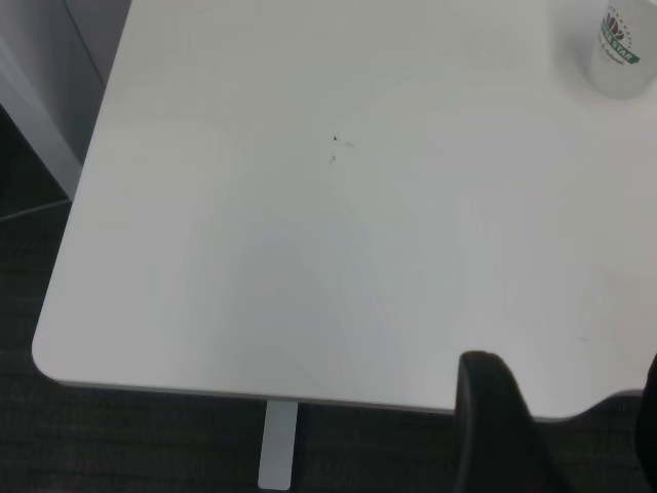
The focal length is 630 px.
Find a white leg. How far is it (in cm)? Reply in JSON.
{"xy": [277, 452], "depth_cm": 118.2}
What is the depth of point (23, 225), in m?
1.412
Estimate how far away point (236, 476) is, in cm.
118.4
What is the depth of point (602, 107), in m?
0.575
